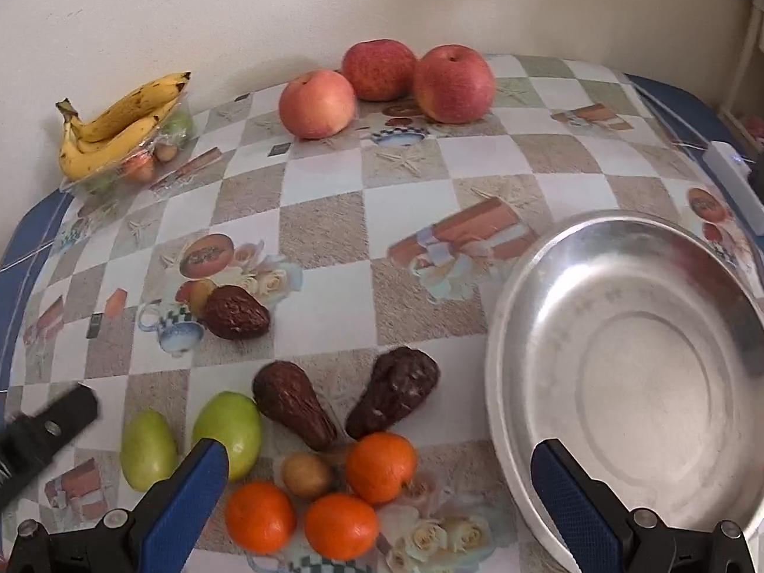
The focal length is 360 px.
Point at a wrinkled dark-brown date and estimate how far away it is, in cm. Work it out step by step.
Location: (406, 376)
Endpoints: (368, 385), (415, 408)
Size in pixels = sqrt((415 - 368)^2 + (408 - 385)^2) = 52 px
Real size ≈ 2.5 cm
Depth = focal length * real size / size in pixels = 360 * 2.5 / 52 = 17.3 cm
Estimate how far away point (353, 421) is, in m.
0.173
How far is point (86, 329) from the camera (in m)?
0.253
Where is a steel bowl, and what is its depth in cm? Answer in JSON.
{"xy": [628, 347], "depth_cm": 18.4}
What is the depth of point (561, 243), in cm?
18.4
